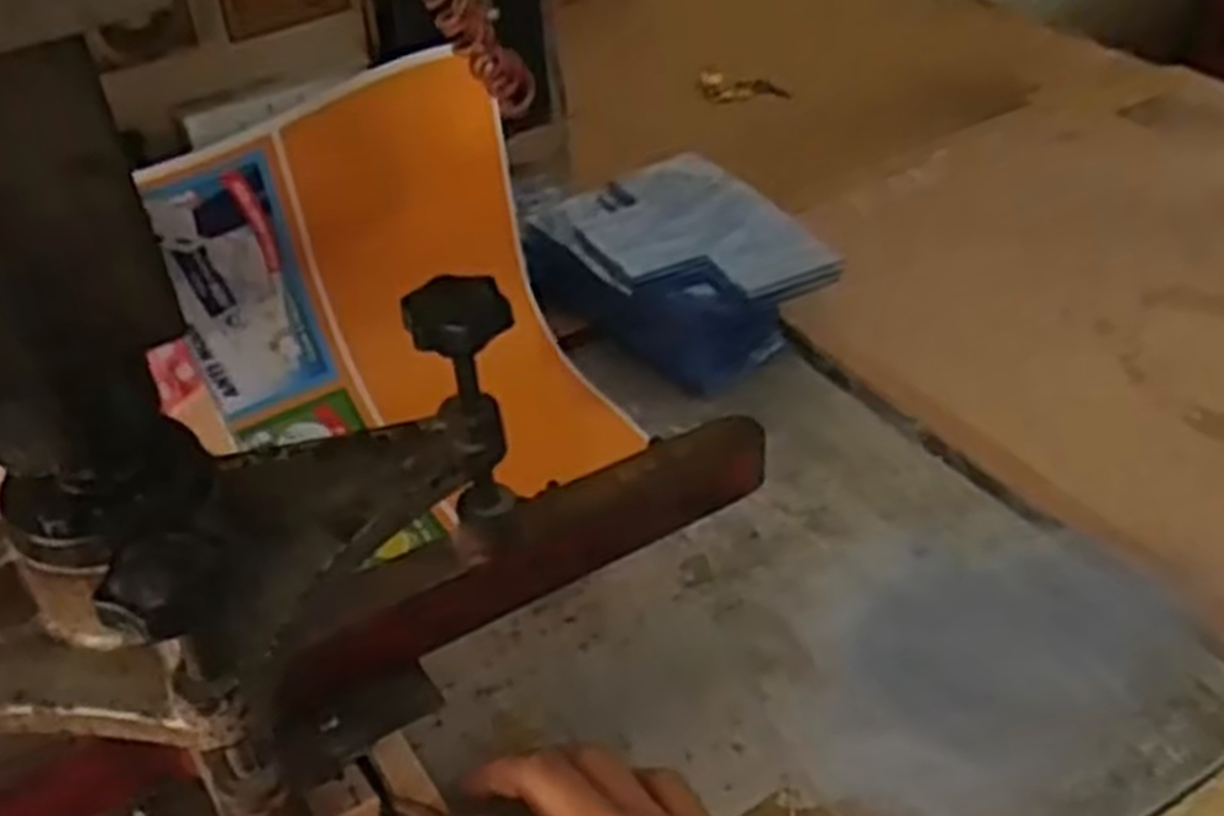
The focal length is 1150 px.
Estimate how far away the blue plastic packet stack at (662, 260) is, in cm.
67.6
